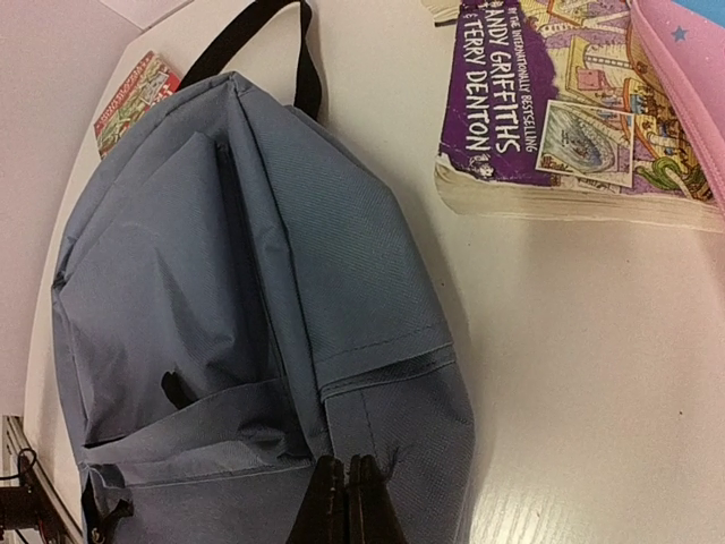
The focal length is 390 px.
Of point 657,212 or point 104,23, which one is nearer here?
point 657,212

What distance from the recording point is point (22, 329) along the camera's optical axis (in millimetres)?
475

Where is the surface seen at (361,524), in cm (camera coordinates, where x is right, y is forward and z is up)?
(0.1, 6.2, -4.6)

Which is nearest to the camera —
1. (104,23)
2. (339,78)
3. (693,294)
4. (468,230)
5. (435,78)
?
(693,294)

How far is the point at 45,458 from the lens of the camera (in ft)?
1.276

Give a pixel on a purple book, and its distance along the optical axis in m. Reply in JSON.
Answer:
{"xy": [568, 125], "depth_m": 0.136}

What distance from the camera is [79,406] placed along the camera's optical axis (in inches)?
10.60

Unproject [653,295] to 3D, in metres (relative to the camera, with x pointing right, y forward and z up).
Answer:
(0.123, 0.128, -0.009)

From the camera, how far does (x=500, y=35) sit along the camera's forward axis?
0.161m

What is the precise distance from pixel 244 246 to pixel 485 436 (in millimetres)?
149

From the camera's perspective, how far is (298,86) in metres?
0.245

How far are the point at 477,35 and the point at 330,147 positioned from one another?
0.319 ft

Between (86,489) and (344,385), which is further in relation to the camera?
(86,489)

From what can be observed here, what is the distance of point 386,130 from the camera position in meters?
0.210

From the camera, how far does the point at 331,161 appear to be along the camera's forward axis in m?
0.172

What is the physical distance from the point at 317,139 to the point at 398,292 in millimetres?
84

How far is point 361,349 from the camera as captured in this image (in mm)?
150

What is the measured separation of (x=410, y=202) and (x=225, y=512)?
205 millimetres
